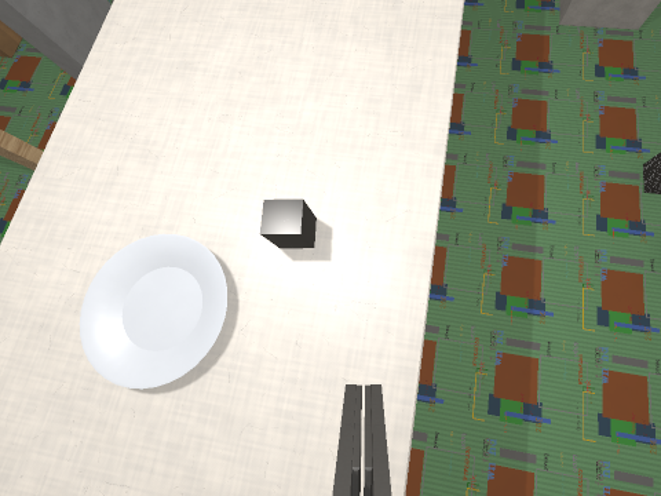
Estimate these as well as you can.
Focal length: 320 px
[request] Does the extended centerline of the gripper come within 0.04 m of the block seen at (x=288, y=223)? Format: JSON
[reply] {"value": false}
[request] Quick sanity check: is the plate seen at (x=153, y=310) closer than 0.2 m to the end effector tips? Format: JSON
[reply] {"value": false}
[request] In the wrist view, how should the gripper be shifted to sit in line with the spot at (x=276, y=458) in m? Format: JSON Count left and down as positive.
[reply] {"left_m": 0.094, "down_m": 0.191}
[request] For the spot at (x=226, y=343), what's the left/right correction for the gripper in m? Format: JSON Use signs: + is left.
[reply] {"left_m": 0.160}
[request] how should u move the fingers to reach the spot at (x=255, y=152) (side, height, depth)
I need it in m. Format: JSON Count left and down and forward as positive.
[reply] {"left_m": 0.147, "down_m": -0.145, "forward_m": 0.353}
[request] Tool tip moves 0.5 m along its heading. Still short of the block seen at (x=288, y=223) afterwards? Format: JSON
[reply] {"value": false}
